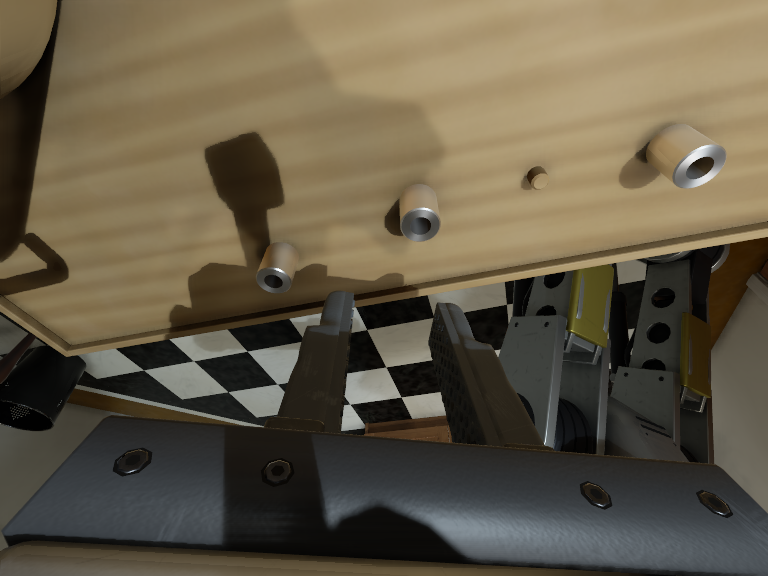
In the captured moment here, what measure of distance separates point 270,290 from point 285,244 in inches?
1.02

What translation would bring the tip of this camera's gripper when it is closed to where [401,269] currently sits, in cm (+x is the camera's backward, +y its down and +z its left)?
(-5.7, -2.3, -0.7)

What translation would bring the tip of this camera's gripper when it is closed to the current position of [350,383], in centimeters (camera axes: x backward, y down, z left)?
(-163.8, 45.6, 16.8)

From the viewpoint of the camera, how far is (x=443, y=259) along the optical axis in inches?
8.01

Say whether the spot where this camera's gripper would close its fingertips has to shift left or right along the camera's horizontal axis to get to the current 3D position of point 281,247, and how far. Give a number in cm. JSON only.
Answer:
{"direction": "left", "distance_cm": 5.8}

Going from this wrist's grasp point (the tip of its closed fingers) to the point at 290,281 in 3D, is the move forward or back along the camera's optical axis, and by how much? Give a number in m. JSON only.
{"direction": "forward", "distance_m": 0.035}

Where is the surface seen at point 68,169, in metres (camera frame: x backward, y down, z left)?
(-0.170, -0.055, 0.146)

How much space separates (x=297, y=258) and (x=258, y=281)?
0.081ft

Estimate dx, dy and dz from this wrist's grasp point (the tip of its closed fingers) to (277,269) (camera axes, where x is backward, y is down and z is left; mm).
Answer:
(-29, -22, 56)

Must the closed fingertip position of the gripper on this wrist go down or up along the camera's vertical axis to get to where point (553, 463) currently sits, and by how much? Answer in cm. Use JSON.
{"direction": "down", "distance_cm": 1.8}

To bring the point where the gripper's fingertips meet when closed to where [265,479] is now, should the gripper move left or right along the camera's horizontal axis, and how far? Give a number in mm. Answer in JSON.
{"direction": "left", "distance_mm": 21}

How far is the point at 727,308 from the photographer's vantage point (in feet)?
4.55

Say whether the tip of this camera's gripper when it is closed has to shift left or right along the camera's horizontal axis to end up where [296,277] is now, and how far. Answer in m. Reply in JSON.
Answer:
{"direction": "left", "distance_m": 0.055}

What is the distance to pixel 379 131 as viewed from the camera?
0.510 feet

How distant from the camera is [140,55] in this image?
137 millimetres

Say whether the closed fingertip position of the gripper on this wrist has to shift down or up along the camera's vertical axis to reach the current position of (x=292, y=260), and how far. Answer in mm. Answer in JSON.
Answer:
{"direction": "up", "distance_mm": 27}

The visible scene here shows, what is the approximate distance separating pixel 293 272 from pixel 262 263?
1.6 centimetres

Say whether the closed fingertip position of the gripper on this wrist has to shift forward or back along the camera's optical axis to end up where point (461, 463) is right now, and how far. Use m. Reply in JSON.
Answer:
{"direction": "back", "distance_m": 0.091}

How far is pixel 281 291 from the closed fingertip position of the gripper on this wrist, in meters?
0.07

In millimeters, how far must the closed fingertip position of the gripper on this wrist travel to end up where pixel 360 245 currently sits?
60
